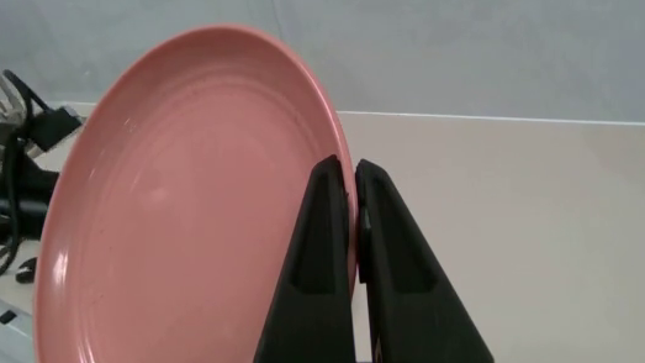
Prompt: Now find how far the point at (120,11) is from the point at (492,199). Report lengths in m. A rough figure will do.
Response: ~0.94 meters

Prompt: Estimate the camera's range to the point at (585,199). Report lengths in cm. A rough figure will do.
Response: ~49 centimeters

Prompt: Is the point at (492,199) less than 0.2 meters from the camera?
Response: no

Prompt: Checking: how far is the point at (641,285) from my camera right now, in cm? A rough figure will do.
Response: ~38 centimeters

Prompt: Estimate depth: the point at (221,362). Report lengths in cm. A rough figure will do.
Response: ~15 centimeters

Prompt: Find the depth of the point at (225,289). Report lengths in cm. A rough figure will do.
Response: ~16 centimeters

